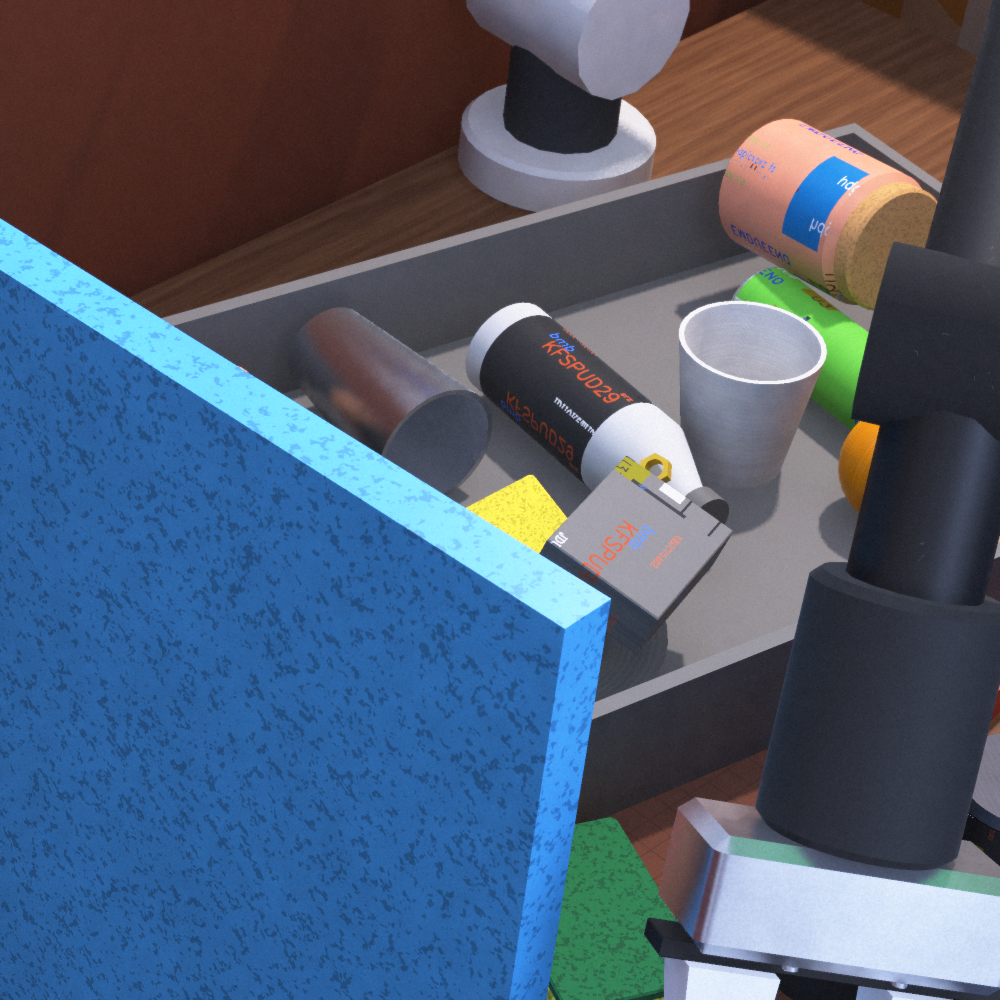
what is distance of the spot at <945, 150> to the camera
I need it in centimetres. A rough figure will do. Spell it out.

two hundred five centimetres

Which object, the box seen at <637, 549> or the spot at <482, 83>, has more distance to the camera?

the spot at <482, 83>

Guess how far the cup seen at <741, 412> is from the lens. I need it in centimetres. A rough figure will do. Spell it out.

one hundred sixty-four centimetres

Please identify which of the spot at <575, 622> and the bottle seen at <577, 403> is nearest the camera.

the spot at <575, 622>

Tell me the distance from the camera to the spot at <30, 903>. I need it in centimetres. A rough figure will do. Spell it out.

one hundred five centimetres

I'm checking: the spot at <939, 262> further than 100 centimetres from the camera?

no

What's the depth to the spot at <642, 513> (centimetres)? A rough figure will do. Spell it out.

one hundred fifty-one centimetres

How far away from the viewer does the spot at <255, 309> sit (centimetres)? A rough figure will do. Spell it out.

one hundred sixty-six centimetres

